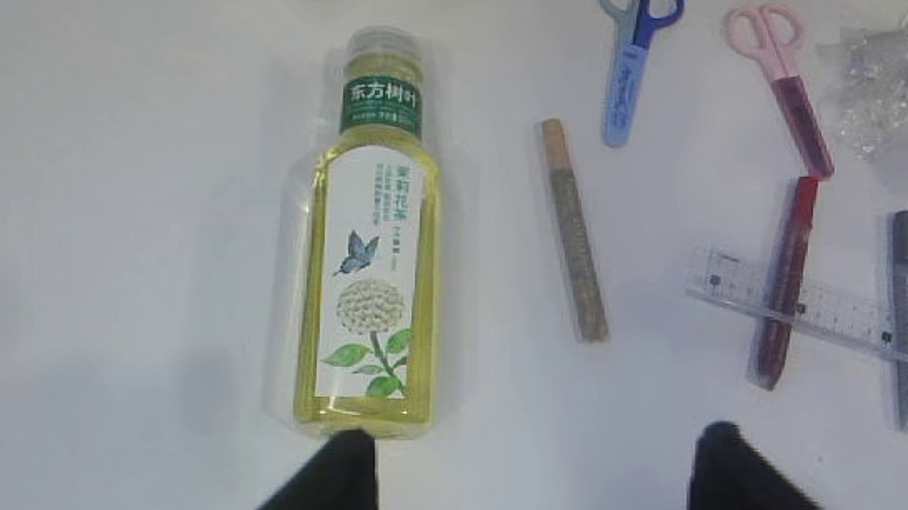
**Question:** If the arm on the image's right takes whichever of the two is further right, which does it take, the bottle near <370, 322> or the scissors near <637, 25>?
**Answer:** the scissors

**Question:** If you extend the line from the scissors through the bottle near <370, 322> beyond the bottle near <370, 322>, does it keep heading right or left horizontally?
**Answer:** left

